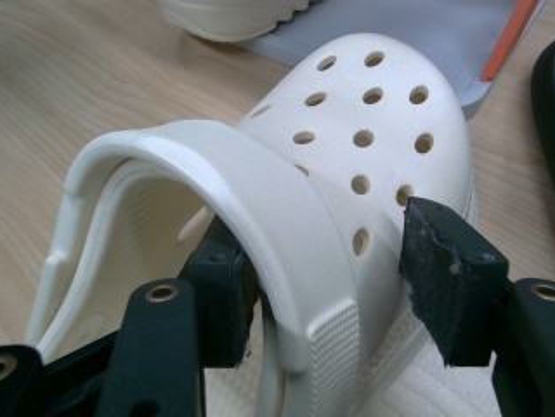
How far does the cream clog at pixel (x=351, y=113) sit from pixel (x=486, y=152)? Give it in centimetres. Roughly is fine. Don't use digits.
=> eleven centimetres
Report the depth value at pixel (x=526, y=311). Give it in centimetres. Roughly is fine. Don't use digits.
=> six centimetres
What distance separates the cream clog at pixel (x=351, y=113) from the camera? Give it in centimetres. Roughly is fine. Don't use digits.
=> twelve centimetres
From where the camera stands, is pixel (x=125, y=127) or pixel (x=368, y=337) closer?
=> pixel (x=368, y=337)
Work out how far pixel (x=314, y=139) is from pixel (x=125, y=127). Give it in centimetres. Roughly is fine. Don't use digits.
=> seventeen centimetres
